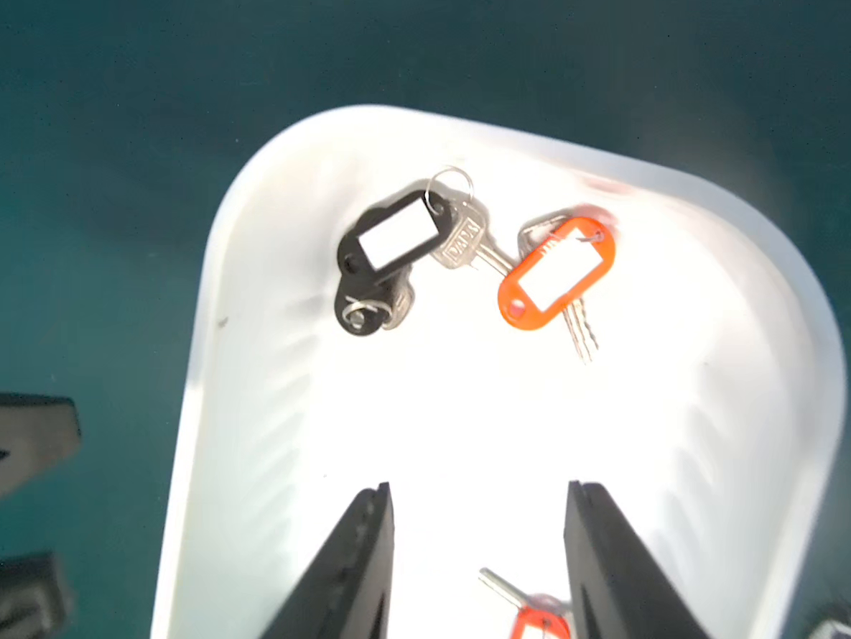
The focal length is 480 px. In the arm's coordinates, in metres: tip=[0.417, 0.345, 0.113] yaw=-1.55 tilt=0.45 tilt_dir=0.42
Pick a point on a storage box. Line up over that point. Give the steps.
Storage box: pixel (212, 377)
Where the gripper would land: (513, 386)
Offset right in the picture ~ -0.080 m
Offset up in the picture ~ 0.017 m
Picture right, in the arm's axes = (cos(yaw), sin(yaw)) = (cos(-1.55), sin(-1.55)) = (0.021, -1.000)
Picture up, in the arm's axes = (-sin(yaw), cos(yaw)) = (1.000, 0.021)
Move = offset right * picture right + offset up * picture up = -0.080 * (0.021, -1.000) + 0.017 * (1.000, 0.021) = (0.015, 0.080) m
Target = tip + move = (0.417, 0.345) + (0.015, 0.080) = (0.432, 0.425) m
Length of the move = sqrt(0.015**2 + 0.080**2) = 0.081 m
Lined up to begin with (within 0.02 m)? 0.081 >= 0.02, so no
